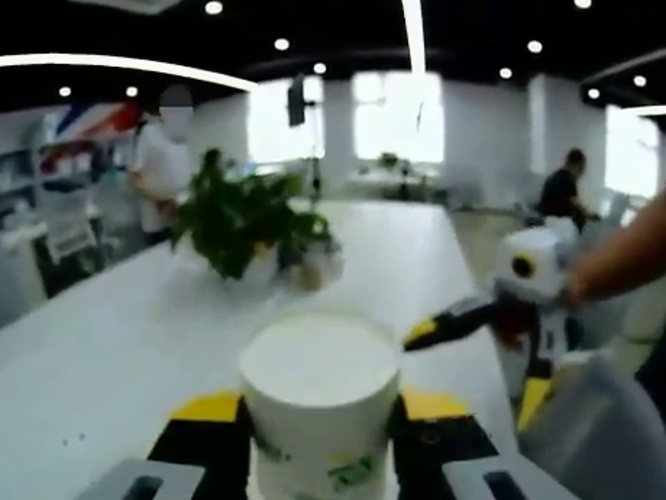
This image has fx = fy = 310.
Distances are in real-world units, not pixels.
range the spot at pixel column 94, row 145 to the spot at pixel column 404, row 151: 17.8 ft.
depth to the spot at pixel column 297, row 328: 0.3 ft.
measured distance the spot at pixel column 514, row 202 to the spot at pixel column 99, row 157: 23.8 ft.
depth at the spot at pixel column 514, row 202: 15.6 ft.
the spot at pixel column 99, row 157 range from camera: 13.0 ft.
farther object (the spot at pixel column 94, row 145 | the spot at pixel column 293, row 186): The spot at pixel column 94, row 145.
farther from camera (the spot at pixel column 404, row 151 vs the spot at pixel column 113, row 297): The spot at pixel column 404, row 151.
